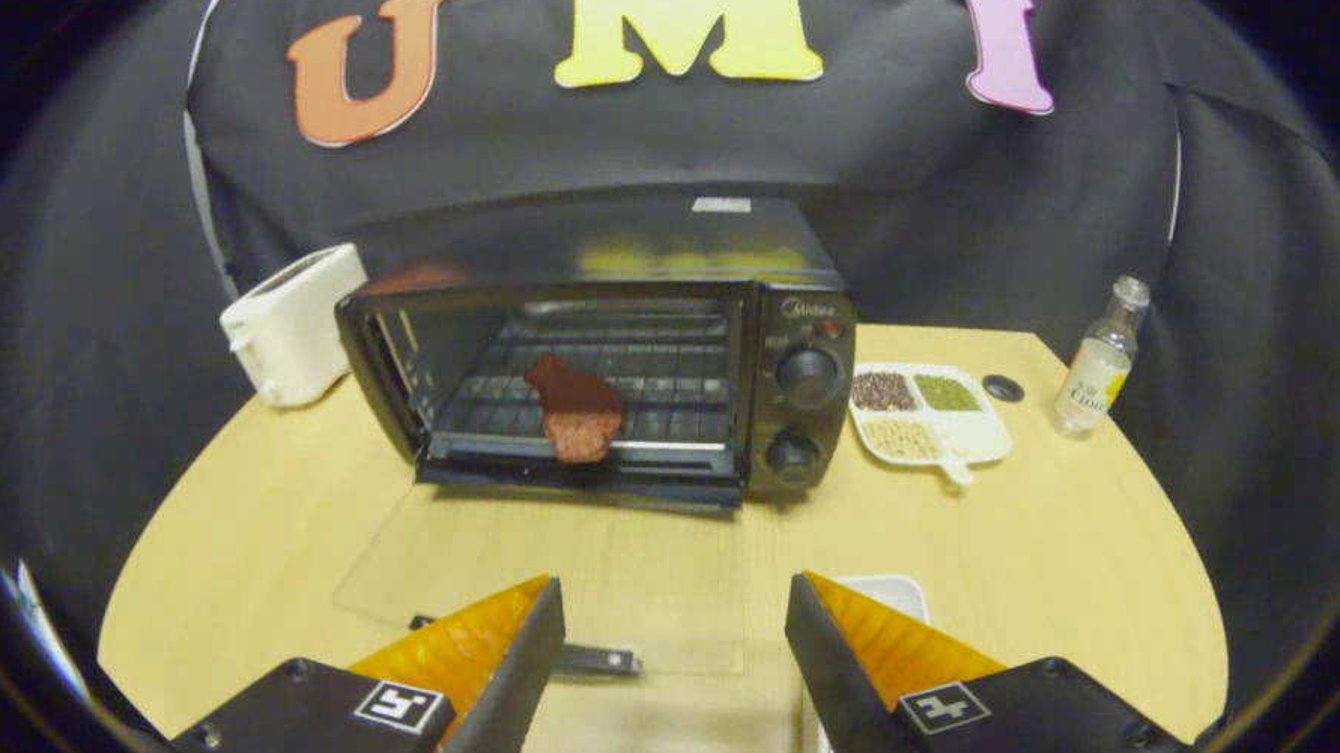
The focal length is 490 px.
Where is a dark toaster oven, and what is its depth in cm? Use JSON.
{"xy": [673, 287], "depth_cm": 25.7}
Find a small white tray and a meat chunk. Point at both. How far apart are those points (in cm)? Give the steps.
Small white tray: at (966, 430), depth: about 40.1 cm
Meat chunk: at (579, 397), depth: about 37.3 cm
Gap in the image plane: about 35.0 cm
Depth gap = 40.1 - 37.3 = 2.8 cm
Total distance = sqrt(gap in the image plane^2 + depth gap^2) = sqrt(35.0^2 + 2.8^2) = 35.1 cm
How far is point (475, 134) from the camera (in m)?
0.539
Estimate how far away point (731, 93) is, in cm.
51.9
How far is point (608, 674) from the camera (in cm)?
22.3
